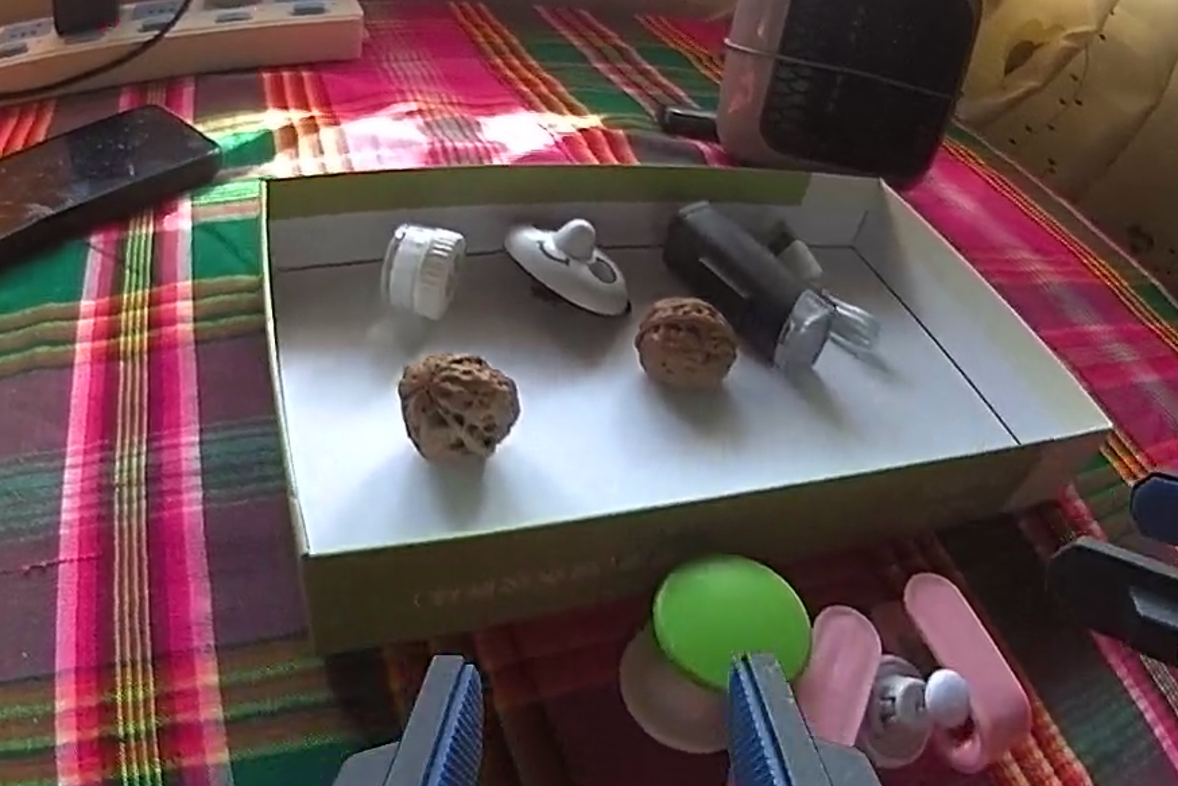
**Question:** check: width of the walnut at pixel <454, 398> < 60 millimetres? Return a boolean.
**Answer:** true

**Question:** closer to camera: the cardboard box at pixel <619, 477> or the power strip?
**Answer:** cardboard box

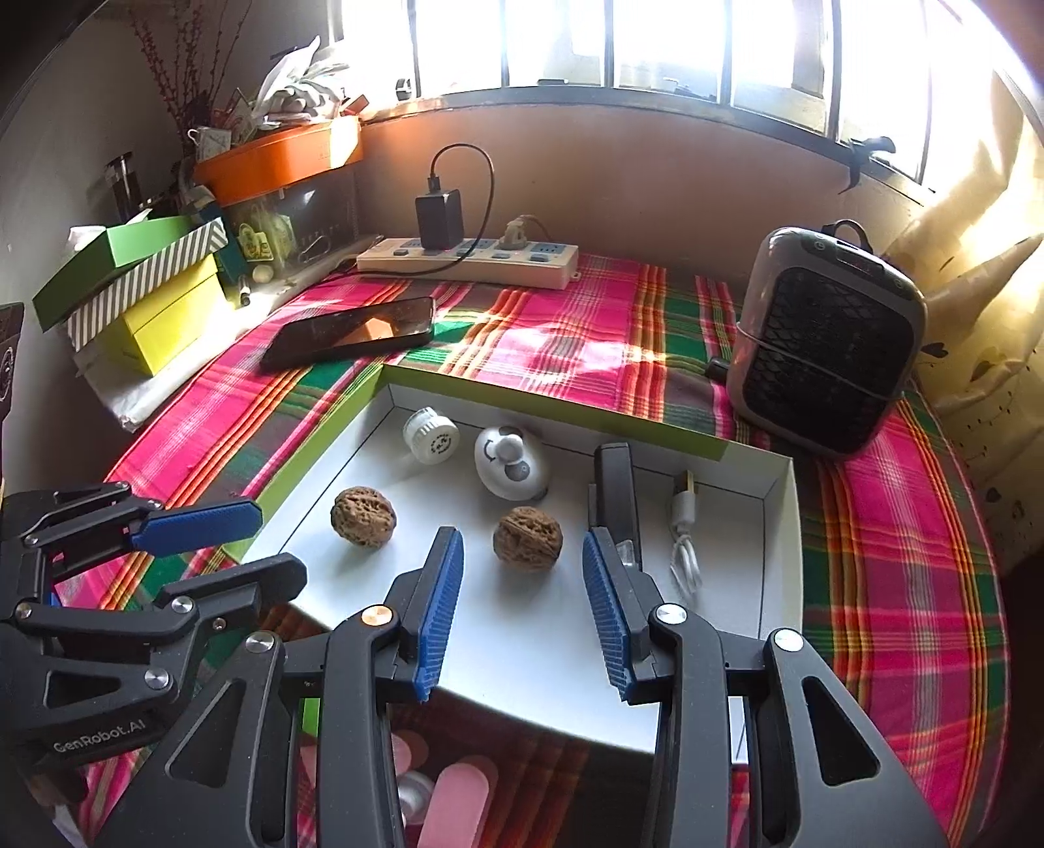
**Question:** check: width of the white cap at pixel <429, 434> < 10 millimetres? Return a boolean.
**Answer:** false

**Question:** closer to camera: the black phone or the white cap at pixel <429, 434>?
**Answer:** white cap

